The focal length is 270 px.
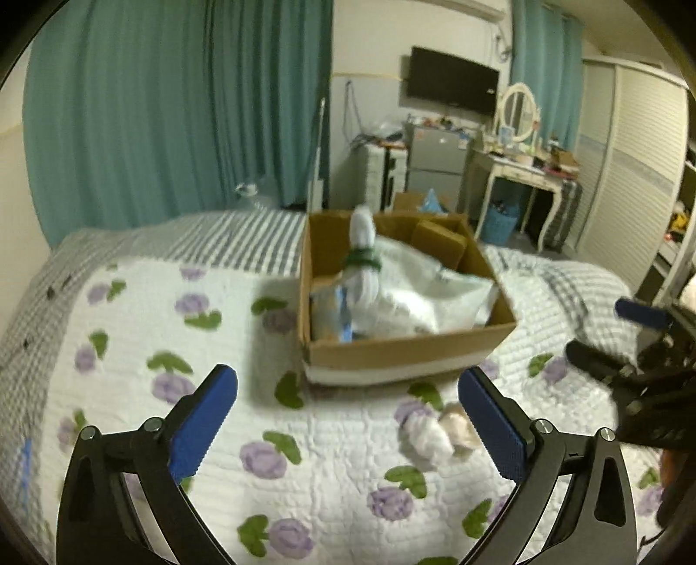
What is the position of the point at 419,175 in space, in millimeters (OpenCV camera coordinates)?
(476, -754, 1552)

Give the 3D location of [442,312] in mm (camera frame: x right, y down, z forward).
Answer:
(94, 19, 248)

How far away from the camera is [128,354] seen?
7.30 inches

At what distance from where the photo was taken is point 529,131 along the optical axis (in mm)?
1472

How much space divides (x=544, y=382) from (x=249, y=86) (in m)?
2.185

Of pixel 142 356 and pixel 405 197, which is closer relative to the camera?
pixel 142 356

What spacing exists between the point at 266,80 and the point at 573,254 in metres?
2.880

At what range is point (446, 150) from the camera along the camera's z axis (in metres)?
1.453

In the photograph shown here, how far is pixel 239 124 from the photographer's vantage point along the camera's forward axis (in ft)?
5.172

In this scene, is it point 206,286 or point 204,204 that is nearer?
point 206,286

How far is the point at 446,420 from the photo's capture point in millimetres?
223

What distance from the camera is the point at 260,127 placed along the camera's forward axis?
162.1 centimetres

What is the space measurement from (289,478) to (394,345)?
14.2 centimetres

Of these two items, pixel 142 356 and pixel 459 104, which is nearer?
pixel 142 356

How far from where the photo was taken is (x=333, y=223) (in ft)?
1.012

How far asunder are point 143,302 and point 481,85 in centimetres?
224.3

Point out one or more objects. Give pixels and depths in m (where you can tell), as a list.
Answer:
- dressing table [522,170]: 1.431 m
- cardboard box [404,347]: 0.200 m
- green band [363,260]

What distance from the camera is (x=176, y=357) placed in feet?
0.691
